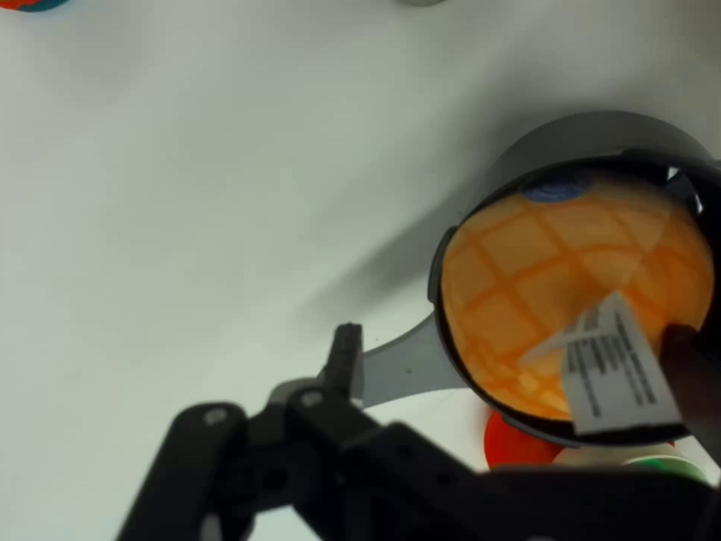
> Guess how far point <659, 479> is from the lens. Answer in centimeters. Answer in JSON.
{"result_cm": 9.1}
> Guess how far point <532, 361> is from the lens. Answer in centimeters. Answer in JSON.
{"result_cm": 15.4}
> Guess how far point <236, 373> is from the lens. Answer in centimeters. Answer in JSON.
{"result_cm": 34.6}
> Guess how far point <389, 368> is from the lens. Answer in centimeters. Answer in JSON.
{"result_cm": 23.2}
> Guess how far point <343, 292> is from the lens. Answer in centimeters. Answer in JSON.
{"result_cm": 30.5}
> Guess how far point <131, 98> is from the lens. Answer in centimeters. Answer in JSON.
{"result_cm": 29.7}
